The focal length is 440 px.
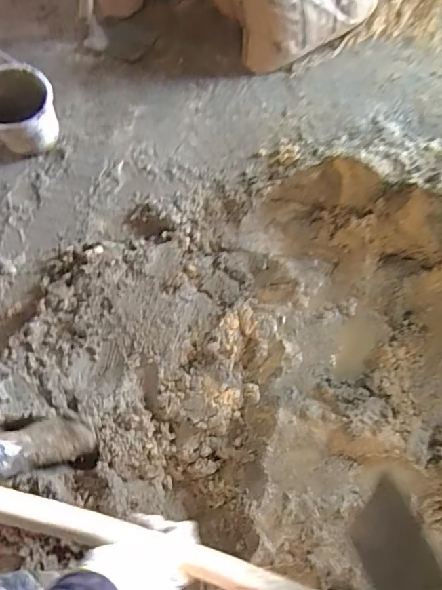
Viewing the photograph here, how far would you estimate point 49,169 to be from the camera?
1.524 m

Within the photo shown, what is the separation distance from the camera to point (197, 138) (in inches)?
60.65

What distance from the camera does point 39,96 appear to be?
1430 mm

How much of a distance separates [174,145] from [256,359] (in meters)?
0.776

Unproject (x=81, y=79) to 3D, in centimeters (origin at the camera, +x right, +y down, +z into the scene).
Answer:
(-48.2, -74.4, 168.6)

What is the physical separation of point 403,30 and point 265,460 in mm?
1615

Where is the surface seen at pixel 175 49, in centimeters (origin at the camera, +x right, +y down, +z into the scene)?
(-14.9, -84.7, 166.4)

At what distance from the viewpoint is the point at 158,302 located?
122.2 cm

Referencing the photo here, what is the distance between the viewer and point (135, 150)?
1524mm

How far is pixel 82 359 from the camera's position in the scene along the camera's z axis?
1.177 meters

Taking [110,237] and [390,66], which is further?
[390,66]

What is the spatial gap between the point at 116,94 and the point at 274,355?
1.086 metres

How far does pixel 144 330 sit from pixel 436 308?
2.615 ft

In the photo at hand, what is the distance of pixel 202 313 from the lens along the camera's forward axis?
1219 mm

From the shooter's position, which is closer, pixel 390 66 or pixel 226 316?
pixel 226 316

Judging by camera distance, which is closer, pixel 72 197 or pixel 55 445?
pixel 55 445

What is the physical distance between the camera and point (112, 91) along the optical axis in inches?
64.41

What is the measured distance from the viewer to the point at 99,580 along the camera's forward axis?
0.405 metres

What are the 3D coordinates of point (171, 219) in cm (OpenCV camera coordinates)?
(-14.0, -21.6, 134.7)

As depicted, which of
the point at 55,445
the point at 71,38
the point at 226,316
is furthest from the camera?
the point at 71,38

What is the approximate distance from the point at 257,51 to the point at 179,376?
1.127 meters

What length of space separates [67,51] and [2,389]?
1.288 meters

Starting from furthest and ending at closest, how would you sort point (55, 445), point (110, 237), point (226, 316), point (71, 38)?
point (71, 38)
point (110, 237)
point (226, 316)
point (55, 445)
